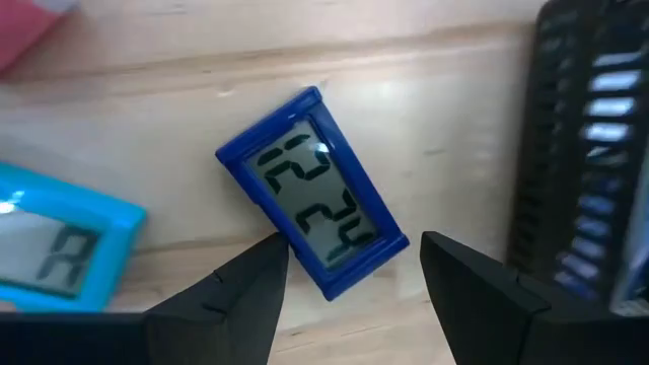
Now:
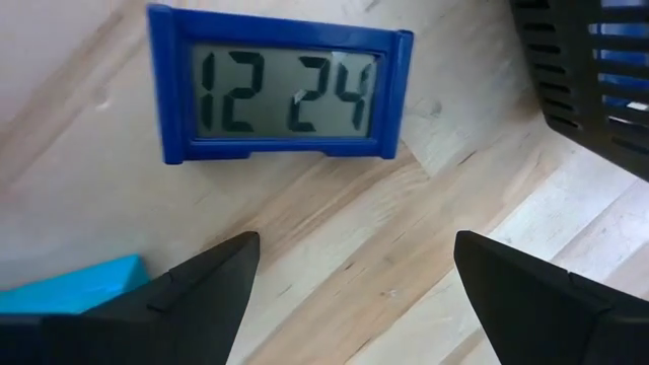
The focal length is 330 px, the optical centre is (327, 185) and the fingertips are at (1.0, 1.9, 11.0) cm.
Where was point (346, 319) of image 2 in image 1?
out of view
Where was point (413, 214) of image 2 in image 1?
[366, 320]
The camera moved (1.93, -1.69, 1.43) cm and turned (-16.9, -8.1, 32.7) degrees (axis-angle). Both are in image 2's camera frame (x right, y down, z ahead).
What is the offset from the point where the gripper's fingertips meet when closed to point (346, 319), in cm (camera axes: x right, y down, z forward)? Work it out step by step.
Match in image 1: out of view, so can't triangulate
Depth by eye ≈ 13.4 cm
Right of the camera = (x - centre x) × depth / focal length = (346 - 327) × 13.4 / 330 = 0.8 cm
Down from the camera = (y - centre y) × depth / focal length = (319 - 185) × 13.4 / 330 = 5.4 cm
Offset = (right, down, depth) - fingertips = (0.8, 5.4, 13.4) - (1.0, 1.9, 11.0) = (-0.2, 3.5, 2.4) cm
Between the fingers? no
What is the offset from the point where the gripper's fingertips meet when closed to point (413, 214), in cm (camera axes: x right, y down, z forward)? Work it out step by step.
Match in image 1: (366, 320)
Lens distortion: small
With the camera's turn undone = (366, 320) rotated by (16.9, 8.1, -32.7) degrees = (448, 170)
Parallax in y = 170 - 214 = -44 px
Pixels from centre = 170 - 185 = -15 px
Depth = (focal length × move down - pixels from centre × move ahead) / parallax = (330 × (-1.69) - (-15) × 1.43) / (-44) = (-557.7 - (-21.45)) / (-44) = -536.25 / (-44) = 12.2 cm
Right of the camera = (x - centre x) × depth / focal length = (413 - 327) × 12.2 / 330 = 3.2 cm
Down from the camera = (y - centre y) × depth / focal length = (214 - 185) × 12.2 / 330 = 1.1 cm
Offset = (right, down, depth) - fingertips = (3.2, 1.1, 12.2) - (1.0, 1.9, 11.0) = (2.2, -0.8, 1.2) cm
Between the fingers? maybe
